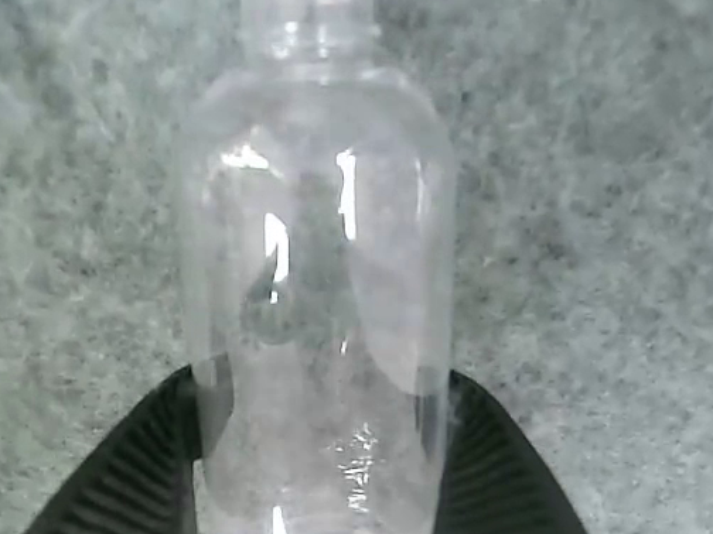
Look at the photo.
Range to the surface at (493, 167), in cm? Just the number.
11.4
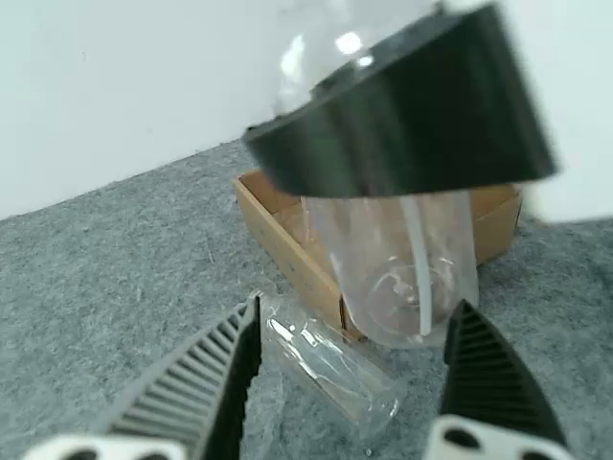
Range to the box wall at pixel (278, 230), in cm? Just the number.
29.0
